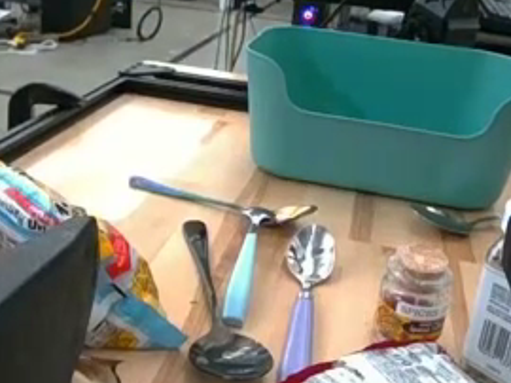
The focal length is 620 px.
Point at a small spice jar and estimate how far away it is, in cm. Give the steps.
Pixel: (417, 285)
Edge pixels: (380, 288), (449, 299)
Size in the image = √((449 - 380)² + (299 - 288)²) = 70 px
True size ≈ 4.0 cm
Distance from the camera = focal length × true size / size in the image = 620 × 4.0 / 70 = 35.4 cm
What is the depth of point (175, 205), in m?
0.52
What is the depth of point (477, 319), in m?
0.34
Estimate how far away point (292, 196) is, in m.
0.56
